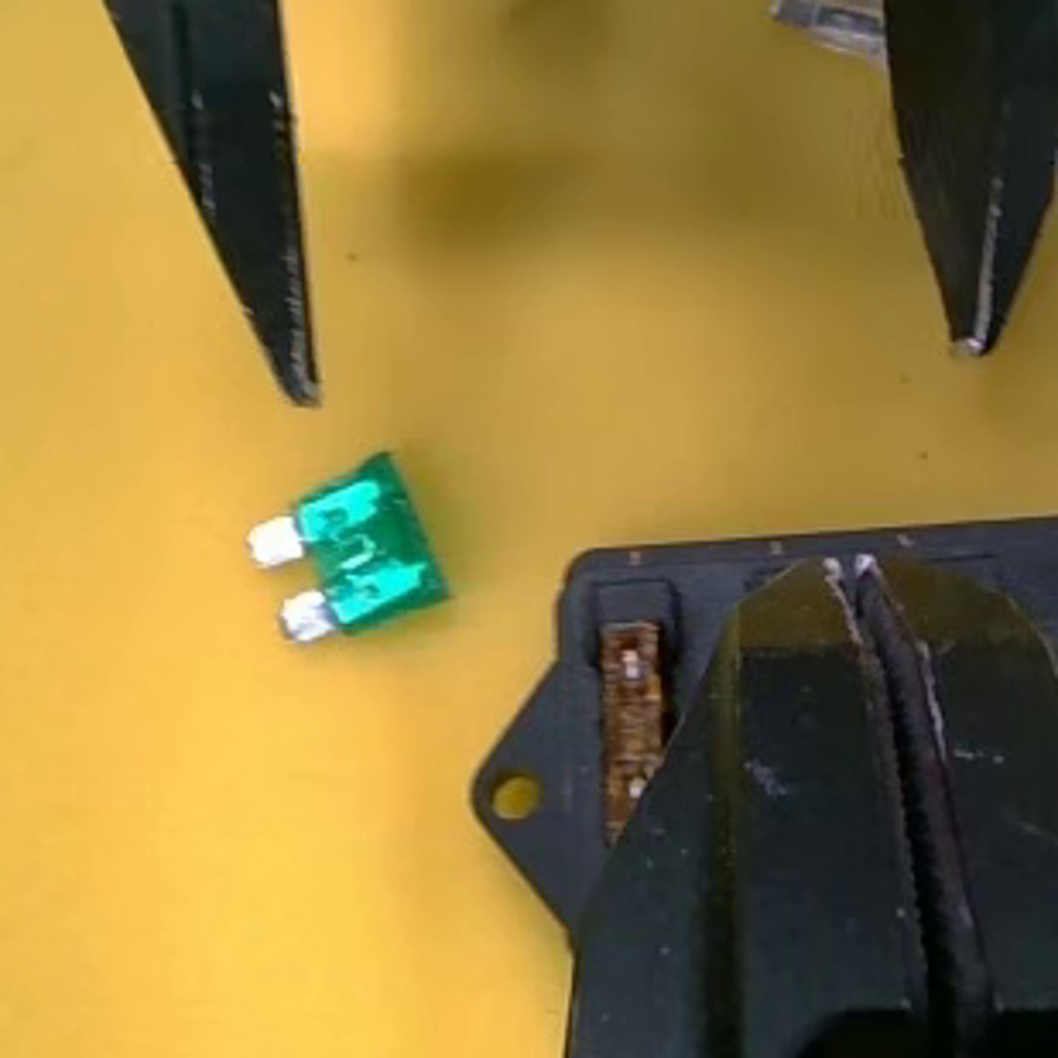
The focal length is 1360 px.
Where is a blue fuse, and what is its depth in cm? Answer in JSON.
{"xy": [361, 529], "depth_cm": 14.8}
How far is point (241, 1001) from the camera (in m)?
0.132
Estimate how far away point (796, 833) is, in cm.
6.6
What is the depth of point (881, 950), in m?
0.060
